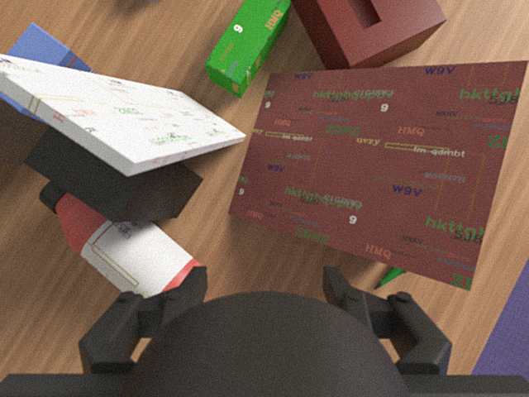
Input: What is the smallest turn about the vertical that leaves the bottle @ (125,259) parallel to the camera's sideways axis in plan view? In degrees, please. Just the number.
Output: 41
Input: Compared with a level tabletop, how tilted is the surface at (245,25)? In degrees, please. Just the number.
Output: 0
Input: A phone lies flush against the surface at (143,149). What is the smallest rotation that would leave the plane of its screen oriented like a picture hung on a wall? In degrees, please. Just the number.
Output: 20
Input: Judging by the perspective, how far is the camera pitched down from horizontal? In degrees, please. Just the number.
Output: 86
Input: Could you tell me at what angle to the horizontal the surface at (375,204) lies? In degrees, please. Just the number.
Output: 38
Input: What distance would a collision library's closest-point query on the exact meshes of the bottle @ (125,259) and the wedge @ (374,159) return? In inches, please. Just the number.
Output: 2
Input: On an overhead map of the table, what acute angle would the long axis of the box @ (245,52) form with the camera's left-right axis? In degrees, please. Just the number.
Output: 59
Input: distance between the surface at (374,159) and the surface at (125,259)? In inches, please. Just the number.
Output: 7
